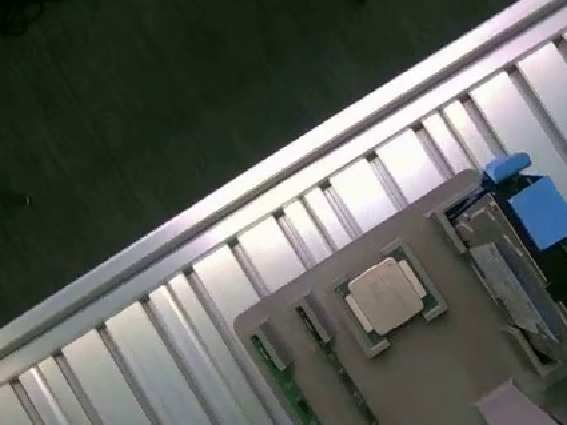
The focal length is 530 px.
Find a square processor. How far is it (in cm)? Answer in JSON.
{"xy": [386, 297], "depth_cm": 35.9}
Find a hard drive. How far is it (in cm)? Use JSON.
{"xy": [559, 283], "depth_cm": 22.2}
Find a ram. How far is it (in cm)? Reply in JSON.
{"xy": [290, 391], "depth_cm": 35.7}
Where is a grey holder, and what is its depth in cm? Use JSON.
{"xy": [459, 365], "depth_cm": 36.8}
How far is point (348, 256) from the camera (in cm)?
37.5
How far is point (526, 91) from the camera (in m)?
0.382
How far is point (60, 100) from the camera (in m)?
1.265
